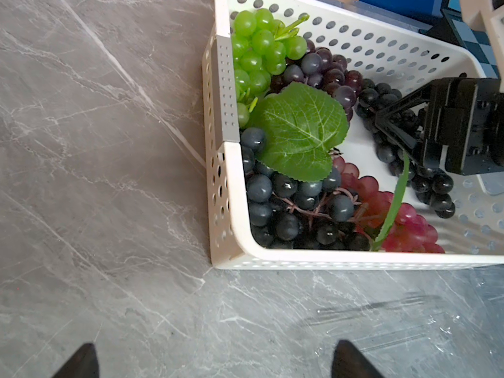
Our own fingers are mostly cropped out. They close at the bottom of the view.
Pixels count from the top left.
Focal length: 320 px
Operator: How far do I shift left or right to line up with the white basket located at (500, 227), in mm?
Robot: right: 263 mm
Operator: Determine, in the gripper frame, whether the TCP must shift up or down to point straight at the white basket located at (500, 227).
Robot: down
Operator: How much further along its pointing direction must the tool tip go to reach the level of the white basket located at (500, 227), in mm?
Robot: 186 mm
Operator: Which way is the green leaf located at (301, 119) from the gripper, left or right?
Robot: right
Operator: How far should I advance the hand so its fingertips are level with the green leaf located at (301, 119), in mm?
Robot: 172 mm
